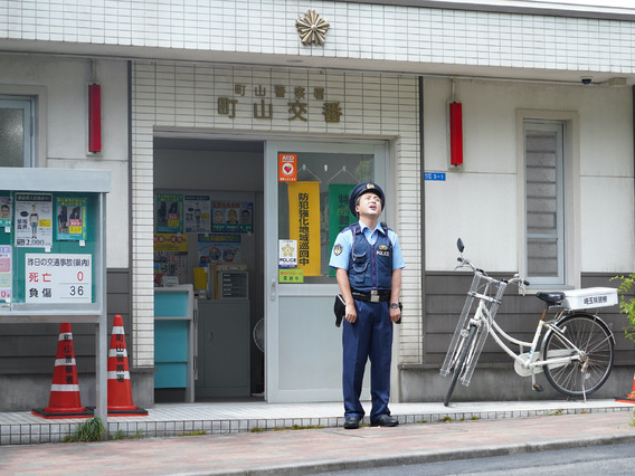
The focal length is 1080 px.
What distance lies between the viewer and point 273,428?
9.25 m

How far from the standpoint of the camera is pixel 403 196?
11.1 meters

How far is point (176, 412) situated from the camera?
9.77 meters

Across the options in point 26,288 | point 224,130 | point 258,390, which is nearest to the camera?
point 26,288

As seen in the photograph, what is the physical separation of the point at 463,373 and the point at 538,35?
3.48 m

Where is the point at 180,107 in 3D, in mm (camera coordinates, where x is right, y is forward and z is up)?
(-1335, 10561, 1270)

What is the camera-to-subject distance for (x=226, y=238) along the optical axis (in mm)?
13505

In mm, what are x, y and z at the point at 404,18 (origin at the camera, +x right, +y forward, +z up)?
(835, 10422, 2118)

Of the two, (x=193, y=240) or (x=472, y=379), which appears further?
(x=193, y=240)

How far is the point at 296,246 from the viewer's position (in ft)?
36.2

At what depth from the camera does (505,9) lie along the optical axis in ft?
35.2

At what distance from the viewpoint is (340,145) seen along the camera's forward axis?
11.2 meters

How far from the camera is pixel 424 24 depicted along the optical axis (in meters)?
10.5

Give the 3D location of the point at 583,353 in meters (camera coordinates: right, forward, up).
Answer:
(2.69, 10.93, -1.17)

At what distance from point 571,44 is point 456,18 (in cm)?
126

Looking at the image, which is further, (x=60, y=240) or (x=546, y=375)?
(x=546, y=375)

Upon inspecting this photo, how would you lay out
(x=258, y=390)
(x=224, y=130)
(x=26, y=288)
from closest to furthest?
(x=26, y=288) < (x=224, y=130) < (x=258, y=390)

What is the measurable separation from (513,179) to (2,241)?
549 centimetres

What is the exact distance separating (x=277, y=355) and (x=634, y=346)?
12.8 feet

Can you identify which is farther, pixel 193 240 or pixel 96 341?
pixel 193 240

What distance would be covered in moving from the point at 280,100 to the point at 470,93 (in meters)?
2.07

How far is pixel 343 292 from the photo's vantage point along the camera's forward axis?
8881mm

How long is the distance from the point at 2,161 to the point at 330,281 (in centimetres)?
344
